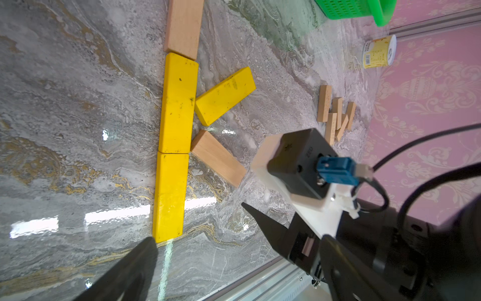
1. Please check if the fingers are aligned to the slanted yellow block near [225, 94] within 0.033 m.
no
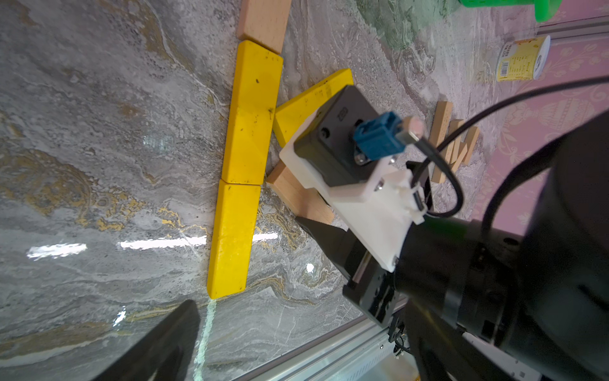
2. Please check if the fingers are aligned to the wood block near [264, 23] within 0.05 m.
no
